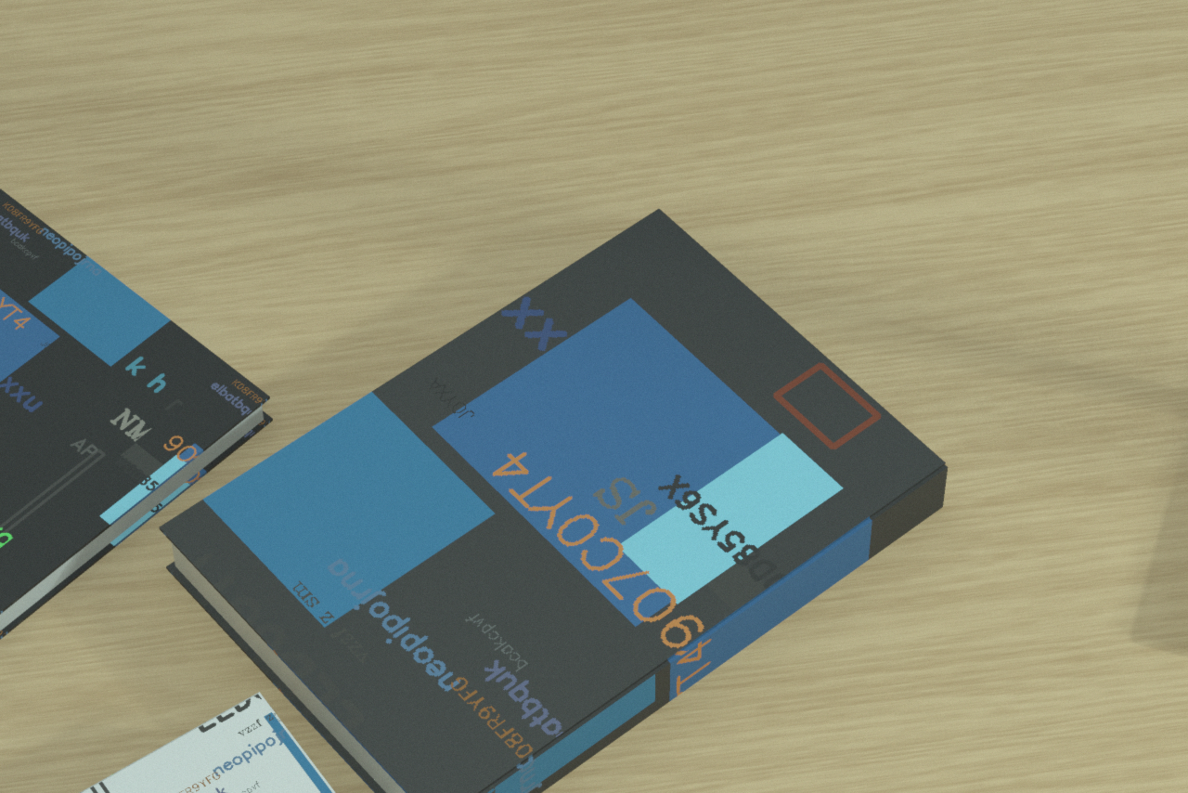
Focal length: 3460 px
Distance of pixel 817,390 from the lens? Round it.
93 centimetres.
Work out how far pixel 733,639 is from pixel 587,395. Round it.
8 centimetres.
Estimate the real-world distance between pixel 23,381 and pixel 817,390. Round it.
22 centimetres.
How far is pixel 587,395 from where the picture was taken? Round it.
93 centimetres.
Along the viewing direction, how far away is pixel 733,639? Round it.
89 centimetres.
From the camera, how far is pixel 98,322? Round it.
96 centimetres.
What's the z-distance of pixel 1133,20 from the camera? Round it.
104 centimetres.
